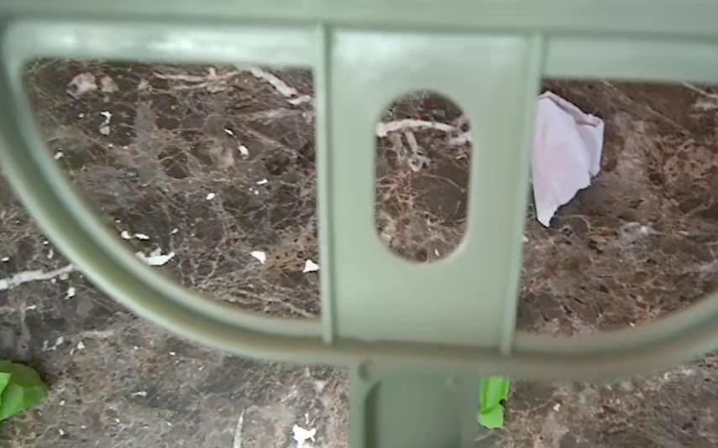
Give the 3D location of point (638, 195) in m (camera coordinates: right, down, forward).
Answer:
(0.143, -0.013, 0.278)

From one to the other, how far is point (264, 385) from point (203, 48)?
0.838ft

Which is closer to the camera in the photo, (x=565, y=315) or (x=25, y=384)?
(x=565, y=315)

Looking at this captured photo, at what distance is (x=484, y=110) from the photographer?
2.47 inches

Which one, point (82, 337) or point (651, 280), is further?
point (82, 337)

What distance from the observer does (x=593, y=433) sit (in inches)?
10.68

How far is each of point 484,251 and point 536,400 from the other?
233 millimetres

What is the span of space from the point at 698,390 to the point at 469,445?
24.3cm

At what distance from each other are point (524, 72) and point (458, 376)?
0.126ft

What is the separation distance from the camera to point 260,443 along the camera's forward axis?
296 mm

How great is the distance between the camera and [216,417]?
0.301m

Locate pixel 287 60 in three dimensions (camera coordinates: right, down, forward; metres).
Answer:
(-0.008, -0.017, 0.063)

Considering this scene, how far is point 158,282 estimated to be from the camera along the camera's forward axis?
0.259 ft

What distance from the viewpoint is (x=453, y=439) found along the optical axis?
0.262 ft

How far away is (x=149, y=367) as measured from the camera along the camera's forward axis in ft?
1.014

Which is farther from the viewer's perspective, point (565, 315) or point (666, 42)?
point (565, 315)

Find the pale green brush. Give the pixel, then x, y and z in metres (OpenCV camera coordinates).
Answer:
[432, 168], at (0.040, -0.027, 0.295)

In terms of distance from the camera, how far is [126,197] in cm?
32.0
